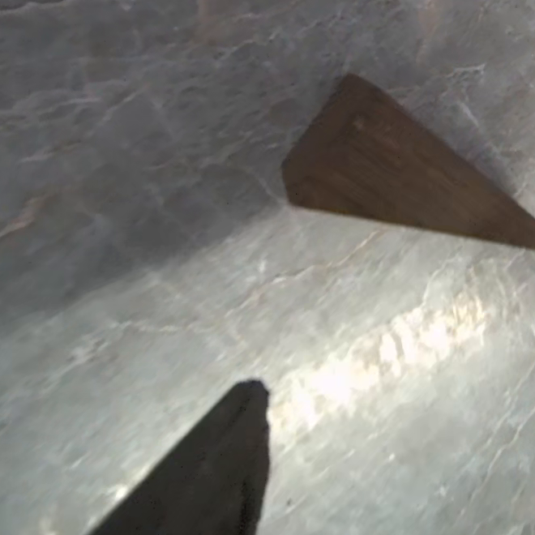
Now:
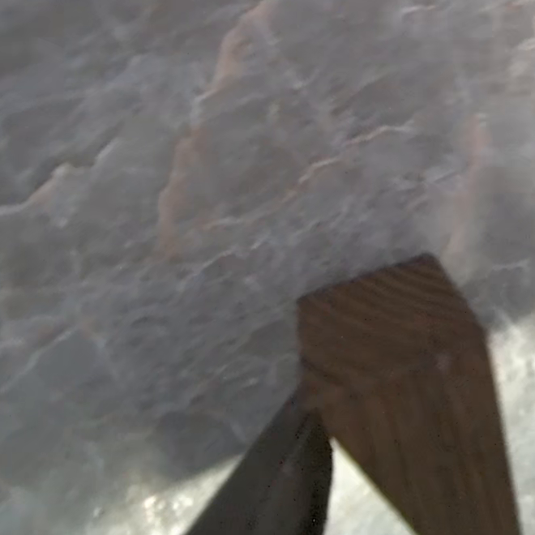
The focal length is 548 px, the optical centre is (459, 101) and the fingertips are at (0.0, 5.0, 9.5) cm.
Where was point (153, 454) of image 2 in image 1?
[200, 197]
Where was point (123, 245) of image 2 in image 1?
[172, 29]
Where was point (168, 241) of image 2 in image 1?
[205, 28]
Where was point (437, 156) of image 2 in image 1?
out of view
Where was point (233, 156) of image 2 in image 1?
out of view
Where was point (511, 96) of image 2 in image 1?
out of view
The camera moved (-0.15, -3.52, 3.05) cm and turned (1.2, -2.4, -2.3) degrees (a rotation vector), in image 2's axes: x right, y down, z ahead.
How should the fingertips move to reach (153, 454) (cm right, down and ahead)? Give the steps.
Match in image 1: (200, 197)
Lens distortion: small
With the camera's turn undone = (200, 197) rotated by (-1.2, 2.4, 2.3) degrees = (223, 197)
Disparity in y = 197 - 454 = -257 px
Pixels from centre = 197 - 101 = 96 px
Depth = (focal length * move down - pixels from centre * move ahead) / disparity = (548 * (-3.52) - 96 * 3.05) / (-257) = (-1928.96 - 292.8) / (-257) = -2221.76 / (-257) = 8.6 cm
Right of the camera ≈ -4.9 cm
Down from the camera ≈ 5.2 cm
Offset = (right, down, depth) - fingertips = (-4.9, 5.2, 8.6) - (0.0, 5.0, 9.5) = (-4.9, 0.2, -0.9) cm
Would closing now pinch that exact spot? maybe
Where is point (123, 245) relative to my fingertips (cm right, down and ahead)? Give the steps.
Match in image 1: (172, 29)
Lens distortion: small
With the camera's turn undone = (172, 29) rotated by (-1.2, 2.4, 2.3) degrees = (204, 31)
Disparity in y = 31 - 245 = -214 px
Pixels from centre = 31 - 101 = -70 px
Depth = (focal length * move down - pixels from centre * move ahead) / disparity = (548 * (-3.52) - (-70) * 3.05) / (-214) = (-1928.96 - (-213.5)) / (-214) = -1715.46 / (-214) = 8.0 cm
Right of the camera = (x - centre x) * depth / focal length = (123 - 459) * 8.0 / 548 = -4.9 cm
Down from the camera = (y - centre y) * depth / focal length = (245 - 101) * 8.0 / 548 = 2.1 cm
Offset = (right, down, depth) - fingertips = (-4.9, 2.1, 8.0) - (0.0, 5.0, 9.5) = (-4.9, -2.9, -1.5) cm
Would closing now pinch that exact spot? no
